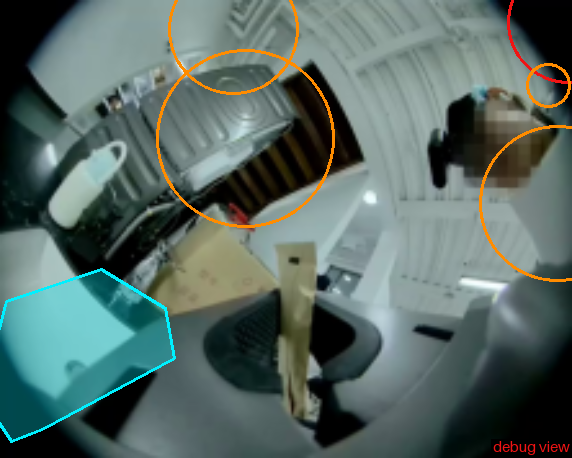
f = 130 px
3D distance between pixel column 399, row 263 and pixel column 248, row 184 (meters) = 3.3
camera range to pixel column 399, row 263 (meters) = 2.2
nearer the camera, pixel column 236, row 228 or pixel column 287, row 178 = pixel column 236, row 228
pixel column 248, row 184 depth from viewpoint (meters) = 2.0
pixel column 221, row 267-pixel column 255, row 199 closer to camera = pixel column 221, row 267
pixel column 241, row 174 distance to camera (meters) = 2.0
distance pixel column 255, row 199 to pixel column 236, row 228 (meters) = 1.7
